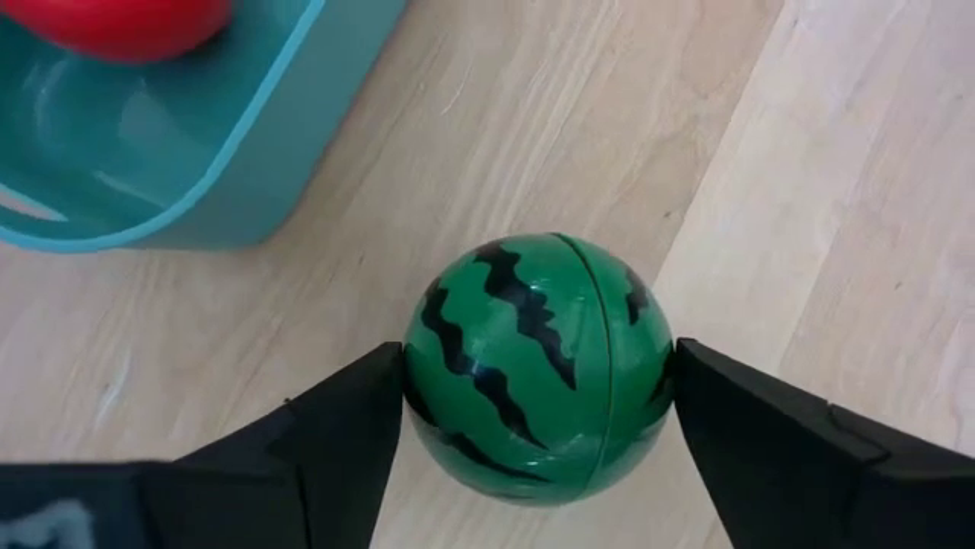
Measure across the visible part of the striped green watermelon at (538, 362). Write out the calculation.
Real span ≈ 5.3 cm
Edge pixels: (538, 234), (538, 505)
Apparent span = 505 - 234 = 271 px
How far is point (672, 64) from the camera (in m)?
0.16
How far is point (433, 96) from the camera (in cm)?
15.4
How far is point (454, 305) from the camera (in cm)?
9.4
